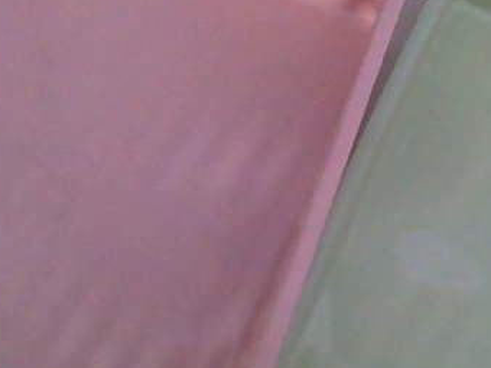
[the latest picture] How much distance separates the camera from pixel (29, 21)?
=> Close to 26 cm.
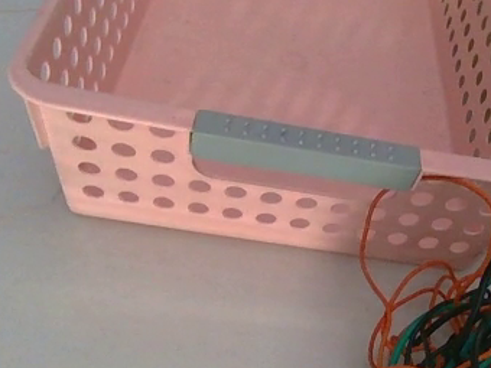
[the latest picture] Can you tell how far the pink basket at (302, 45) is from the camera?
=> That's 36 cm.
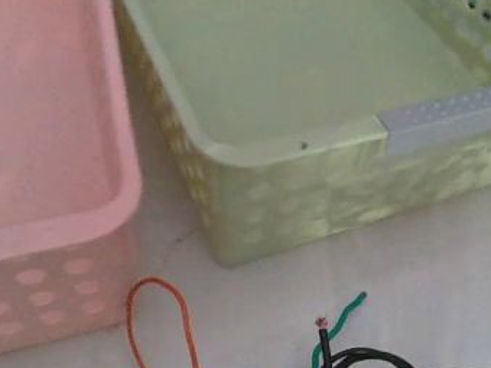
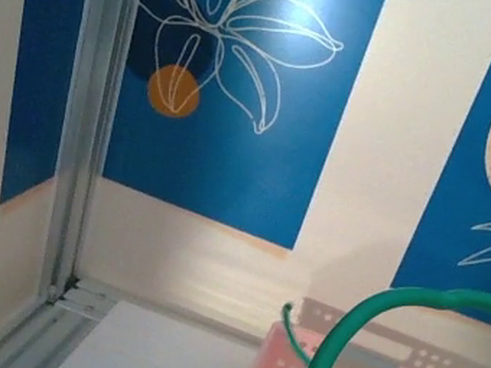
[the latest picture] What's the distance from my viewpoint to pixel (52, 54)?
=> Close to 58 cm.
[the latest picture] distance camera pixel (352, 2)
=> Close to 57 cm.
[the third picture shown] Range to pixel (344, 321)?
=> 23 cm from the camera.
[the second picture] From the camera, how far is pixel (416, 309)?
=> It's about 25 cm away.
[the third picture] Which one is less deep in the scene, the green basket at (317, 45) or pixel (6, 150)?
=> Pixel (6, 150) is closer.
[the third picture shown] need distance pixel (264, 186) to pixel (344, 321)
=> They're about 7 cm apart.
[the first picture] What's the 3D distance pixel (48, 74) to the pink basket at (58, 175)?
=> Somewhere around 5 cm.
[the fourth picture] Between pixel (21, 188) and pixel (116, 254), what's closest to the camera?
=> Pixel (21, 188) is the nearer one.
